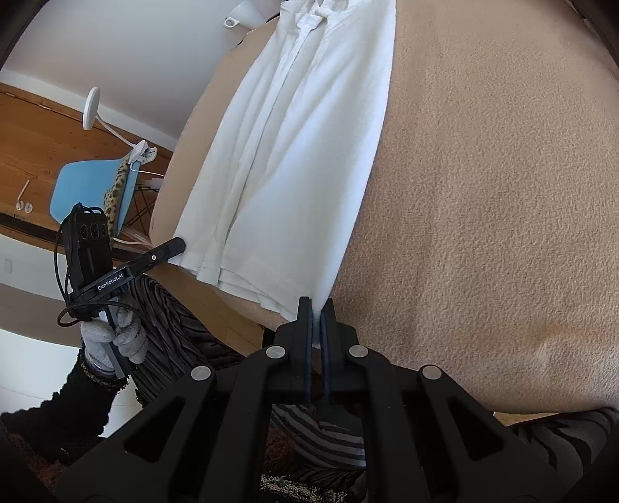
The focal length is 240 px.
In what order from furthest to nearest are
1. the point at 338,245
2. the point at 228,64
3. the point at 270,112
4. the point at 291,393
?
1. the point at 228,64
2. the point at 270,112
3. the point at 338,245
4. the point at 291,393

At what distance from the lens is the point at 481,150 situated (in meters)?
0.10

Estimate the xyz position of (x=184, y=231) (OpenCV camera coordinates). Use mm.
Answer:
(-137, -17, 234)

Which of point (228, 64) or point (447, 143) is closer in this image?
point (447, 143)

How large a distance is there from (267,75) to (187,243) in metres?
0.23

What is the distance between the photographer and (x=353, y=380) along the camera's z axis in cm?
6.7

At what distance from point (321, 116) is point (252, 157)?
2.93 inches

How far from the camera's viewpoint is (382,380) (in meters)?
0.06

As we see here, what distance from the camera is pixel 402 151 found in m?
0.14

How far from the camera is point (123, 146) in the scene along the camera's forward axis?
1.16m

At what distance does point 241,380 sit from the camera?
0.202 ft

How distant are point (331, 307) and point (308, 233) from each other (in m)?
0.06

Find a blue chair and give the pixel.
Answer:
(93,189)

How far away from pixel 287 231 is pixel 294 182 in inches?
1.43

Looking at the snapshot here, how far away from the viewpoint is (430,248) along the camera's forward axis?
114 mm

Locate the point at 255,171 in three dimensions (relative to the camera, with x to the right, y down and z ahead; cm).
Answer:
(-4.8, -6.6, 19.9)

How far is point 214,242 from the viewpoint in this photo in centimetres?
20.0

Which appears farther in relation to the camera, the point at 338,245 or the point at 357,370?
the point at 338,245
